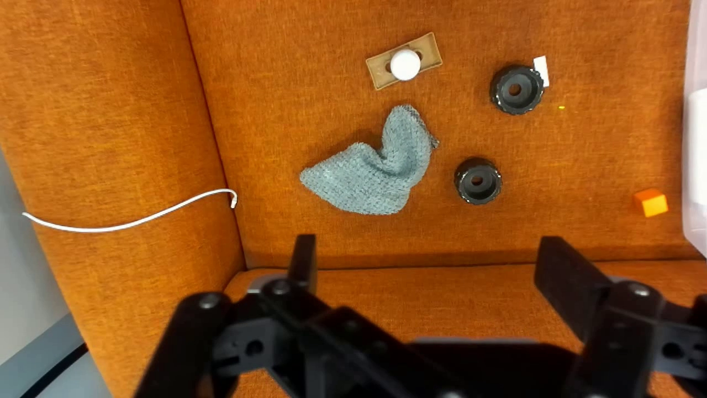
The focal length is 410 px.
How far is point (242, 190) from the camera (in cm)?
61.9
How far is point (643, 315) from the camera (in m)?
0.102
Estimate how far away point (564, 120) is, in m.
0.533
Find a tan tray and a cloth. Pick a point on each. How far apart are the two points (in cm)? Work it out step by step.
Tan tray: at (431, 51), depth ≈ 51.8 cm
Cloth: at (381, 185), depth ≈ 51.8 cm
Gap across the image ≈ 18.3 cm
Depth gap = 51.8 - 51.8 = 0.0 cm
Distance = √(gap across the image² + depth gap²) = √(18.3² + 0.0²) = 18.3 cm
